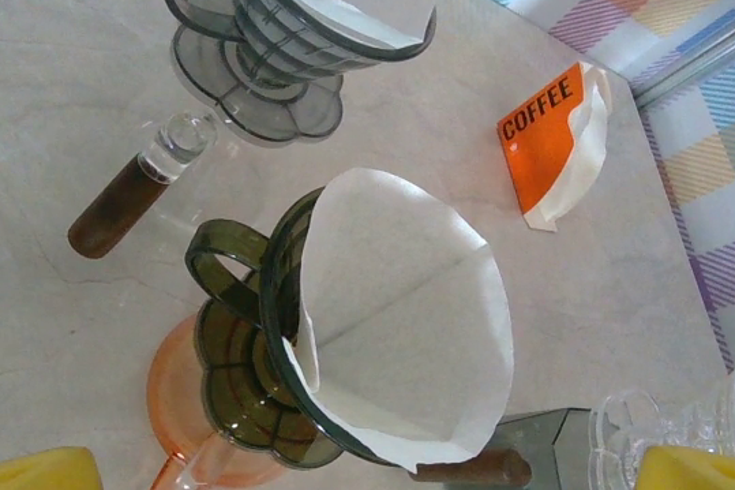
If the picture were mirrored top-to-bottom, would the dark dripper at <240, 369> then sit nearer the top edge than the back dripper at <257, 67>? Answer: Yes.
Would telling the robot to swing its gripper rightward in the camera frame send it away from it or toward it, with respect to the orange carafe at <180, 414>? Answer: Away from it.
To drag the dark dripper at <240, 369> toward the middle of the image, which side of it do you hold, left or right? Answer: Right.
